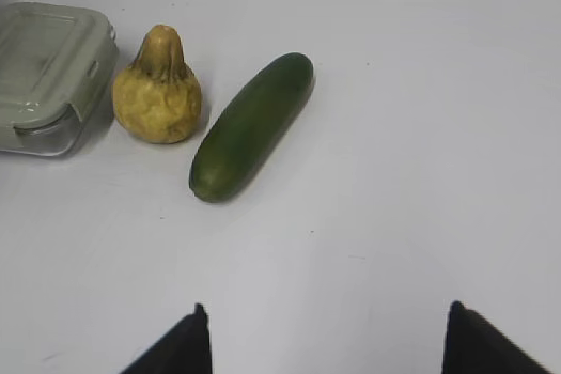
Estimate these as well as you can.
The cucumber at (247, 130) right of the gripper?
No.
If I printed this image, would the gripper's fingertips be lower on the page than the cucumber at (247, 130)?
Yes.
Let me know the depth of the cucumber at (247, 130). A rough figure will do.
41 cm, roughly.
